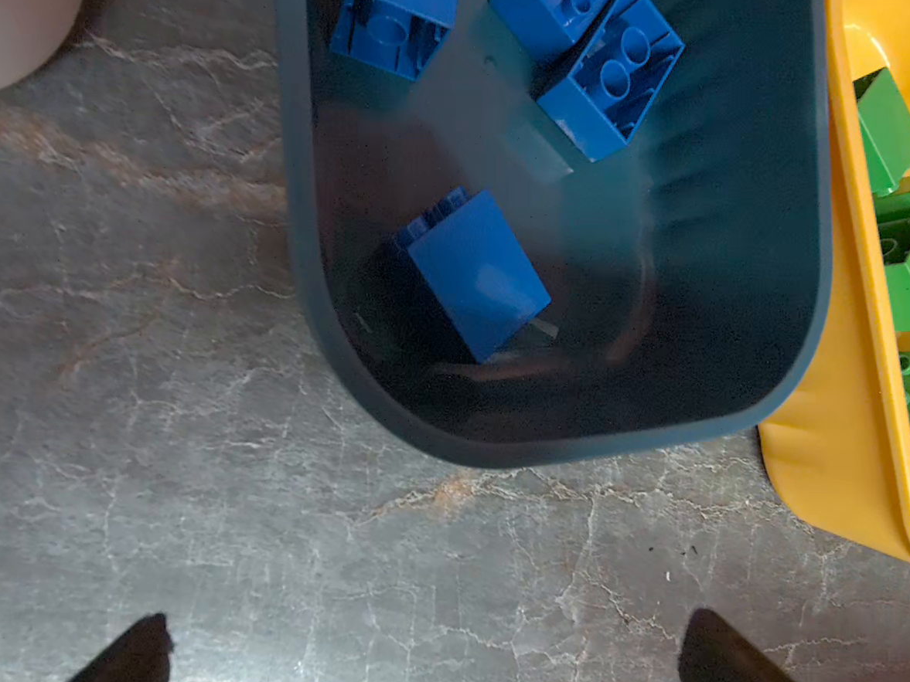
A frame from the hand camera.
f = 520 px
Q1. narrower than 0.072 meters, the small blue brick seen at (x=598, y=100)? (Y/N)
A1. Y

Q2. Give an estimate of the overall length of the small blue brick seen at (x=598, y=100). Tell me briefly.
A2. It's 0.054 meters long.

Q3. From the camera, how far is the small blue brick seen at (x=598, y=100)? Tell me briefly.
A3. Estimated at 0.186 meters.

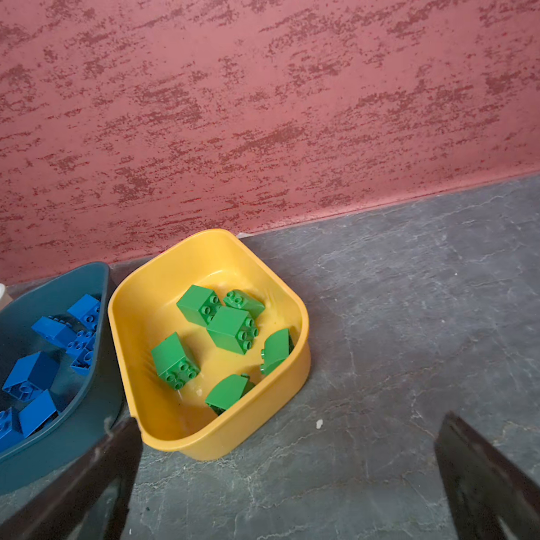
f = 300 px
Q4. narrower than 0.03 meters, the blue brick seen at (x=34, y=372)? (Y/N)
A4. N

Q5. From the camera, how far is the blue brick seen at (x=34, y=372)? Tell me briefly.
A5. Estimated at 0.359 meters.

